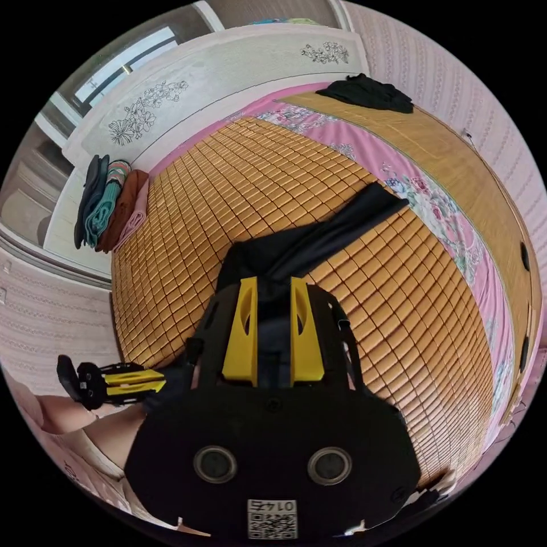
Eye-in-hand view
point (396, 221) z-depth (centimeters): 21.2
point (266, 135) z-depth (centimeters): 33.4
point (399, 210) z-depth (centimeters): 21.4
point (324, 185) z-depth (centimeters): 25.1
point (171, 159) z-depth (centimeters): 43.1
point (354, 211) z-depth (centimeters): 22.7
